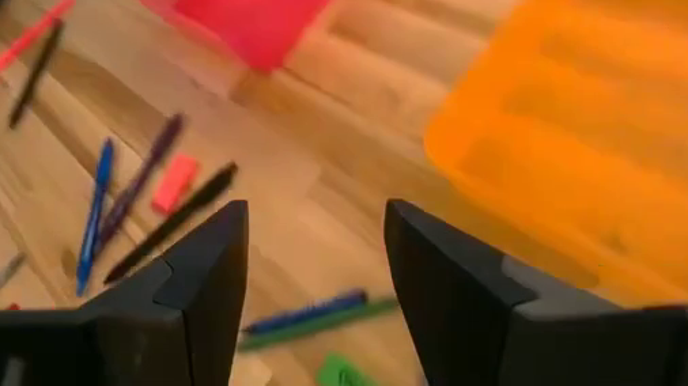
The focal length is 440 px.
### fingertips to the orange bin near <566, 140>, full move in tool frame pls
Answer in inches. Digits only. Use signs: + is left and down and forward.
-6.4, 1.4, 6.0

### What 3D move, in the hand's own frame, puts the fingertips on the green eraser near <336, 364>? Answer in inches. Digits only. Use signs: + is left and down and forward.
-0.9, 6.5, 4.2

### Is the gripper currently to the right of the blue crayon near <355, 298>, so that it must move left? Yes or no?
no

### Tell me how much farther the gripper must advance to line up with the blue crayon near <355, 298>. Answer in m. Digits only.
0.129

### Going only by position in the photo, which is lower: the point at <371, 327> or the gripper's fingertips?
the point at <371, 327>

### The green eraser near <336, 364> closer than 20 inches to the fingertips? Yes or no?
yes

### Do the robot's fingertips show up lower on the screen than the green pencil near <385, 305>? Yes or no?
no

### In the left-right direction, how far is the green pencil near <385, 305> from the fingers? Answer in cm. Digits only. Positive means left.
-5.4

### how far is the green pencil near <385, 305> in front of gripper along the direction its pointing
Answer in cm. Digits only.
12.2

